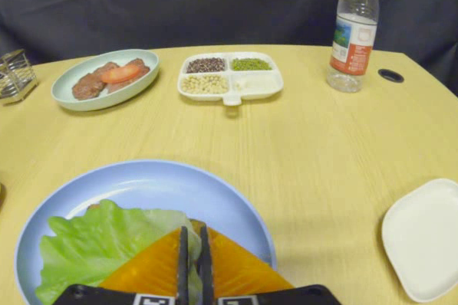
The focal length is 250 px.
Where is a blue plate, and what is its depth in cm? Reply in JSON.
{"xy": [167, 187], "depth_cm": 21.5}
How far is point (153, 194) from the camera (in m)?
0.211
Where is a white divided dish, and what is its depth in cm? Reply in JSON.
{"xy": [263, 85], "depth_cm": 35.8}
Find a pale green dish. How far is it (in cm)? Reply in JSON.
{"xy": [71, 86], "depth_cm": 43.3}
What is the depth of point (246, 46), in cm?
54.5
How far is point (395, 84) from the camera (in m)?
0.374
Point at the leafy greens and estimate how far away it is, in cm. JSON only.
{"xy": [90, 244], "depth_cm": 13.9}
